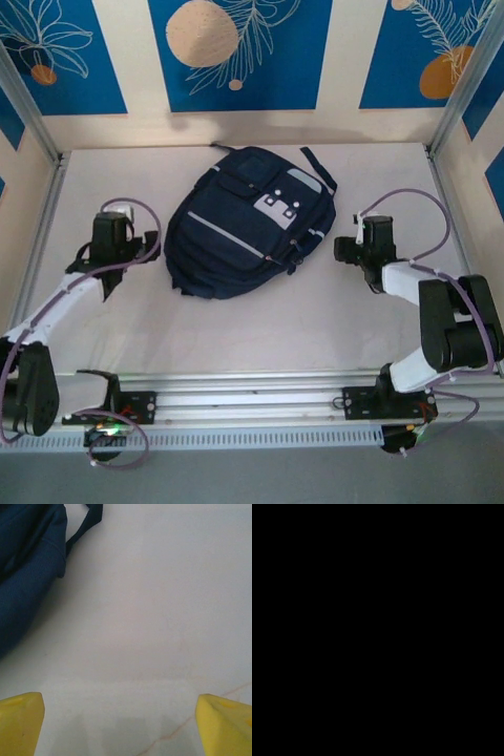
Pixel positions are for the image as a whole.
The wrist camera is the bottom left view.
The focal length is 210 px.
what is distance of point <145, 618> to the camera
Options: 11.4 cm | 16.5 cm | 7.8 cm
16.5 cm
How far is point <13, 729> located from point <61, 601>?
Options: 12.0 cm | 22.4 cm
12.0 cm
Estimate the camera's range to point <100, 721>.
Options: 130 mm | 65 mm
130 mm
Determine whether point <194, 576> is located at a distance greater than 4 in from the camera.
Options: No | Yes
Yes
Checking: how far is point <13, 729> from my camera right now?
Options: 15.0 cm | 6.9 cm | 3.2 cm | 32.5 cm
6.9 cm
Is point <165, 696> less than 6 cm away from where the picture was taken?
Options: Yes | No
No
